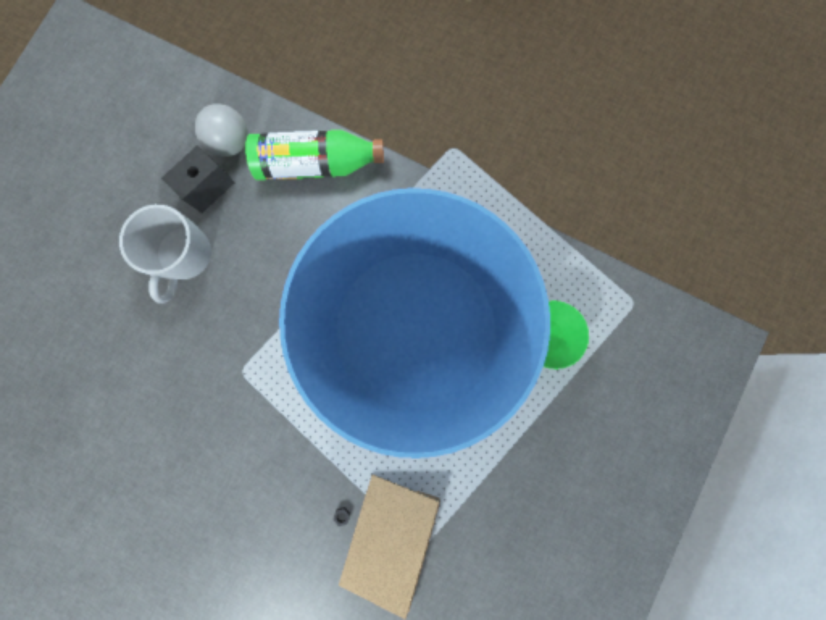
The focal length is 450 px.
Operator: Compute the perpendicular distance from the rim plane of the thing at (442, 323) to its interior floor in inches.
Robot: 7 inches
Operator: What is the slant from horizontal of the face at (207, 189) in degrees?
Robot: 89 deg
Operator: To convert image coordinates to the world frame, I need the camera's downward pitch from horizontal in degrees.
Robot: 83 deg
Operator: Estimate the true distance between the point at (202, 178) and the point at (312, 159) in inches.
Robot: 6 inches
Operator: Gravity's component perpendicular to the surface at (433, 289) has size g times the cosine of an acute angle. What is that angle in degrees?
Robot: 0 deg
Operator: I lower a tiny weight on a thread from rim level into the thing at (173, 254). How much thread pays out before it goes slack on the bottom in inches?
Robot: 3 inches
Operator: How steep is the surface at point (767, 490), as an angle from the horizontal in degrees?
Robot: 90 deg
